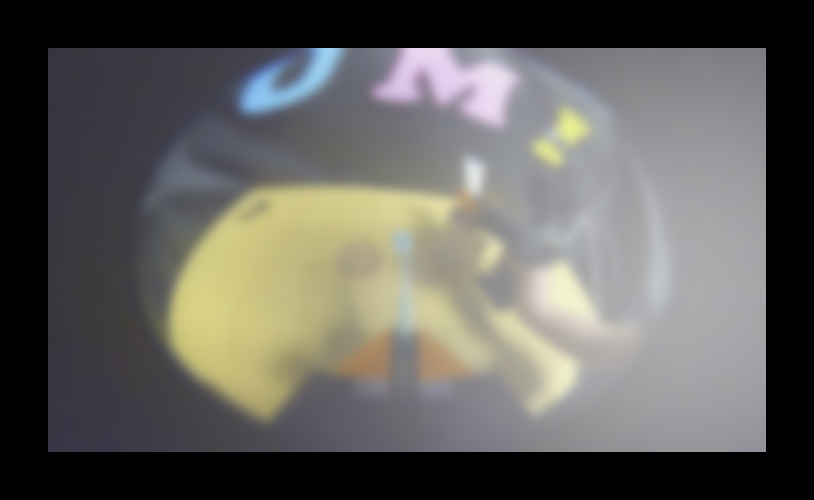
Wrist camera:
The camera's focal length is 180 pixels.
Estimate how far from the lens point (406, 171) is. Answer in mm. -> 482
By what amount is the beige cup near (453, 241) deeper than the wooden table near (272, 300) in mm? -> 111
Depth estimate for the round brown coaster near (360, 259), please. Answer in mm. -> 310
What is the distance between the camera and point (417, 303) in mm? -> 265
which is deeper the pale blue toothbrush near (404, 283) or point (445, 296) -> point (445, 296)
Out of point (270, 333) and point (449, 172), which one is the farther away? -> point (449, 172)
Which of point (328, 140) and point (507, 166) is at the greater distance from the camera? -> point (507, 166)
